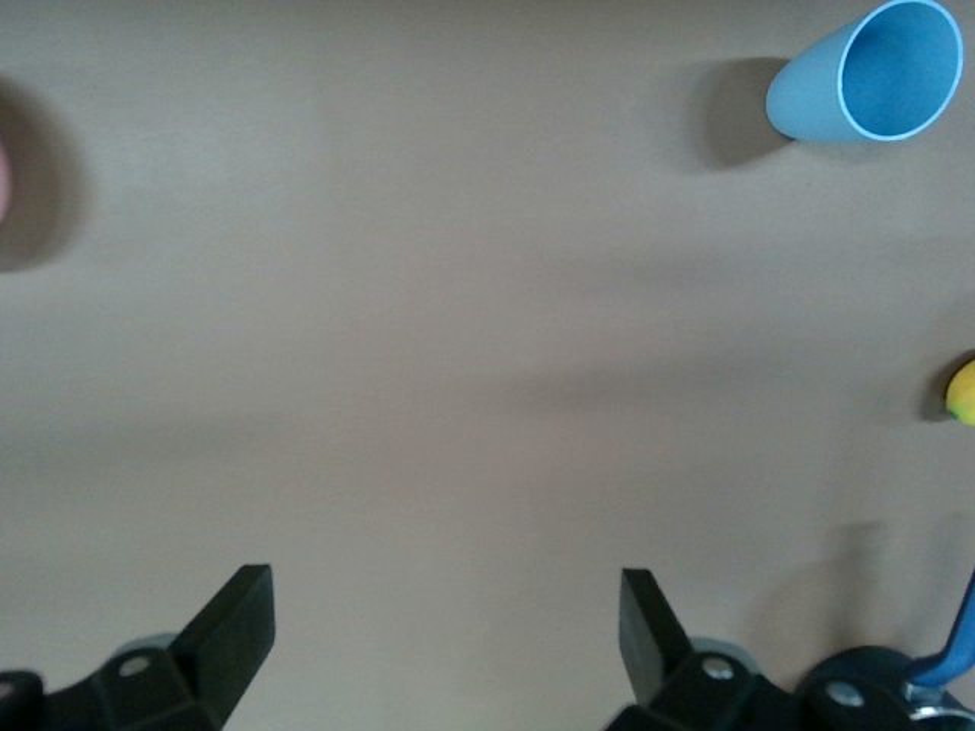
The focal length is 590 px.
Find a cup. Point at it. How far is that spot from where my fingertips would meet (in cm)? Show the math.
Where the fingertips would meet: pixel (452, 582), depth ~ 16.4 cm
Cup: pixel (878, 79), depth ~ 40.3 cm
Forward = object depth - fingertip depth = 40.3 - 16.4 = 23.9 cm
Right of the fingertips ~ 27.8 cm
Down from the fingertips ~ -25.9 cm
Total distance = sqrt(forward**2 + right**2 + down**2) = sqrt(23.9**2 + 27.8**2 + (-25.9)**2) = 44.9 cm
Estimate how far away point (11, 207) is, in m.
0.421
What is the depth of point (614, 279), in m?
0.474
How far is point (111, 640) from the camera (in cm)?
52.7
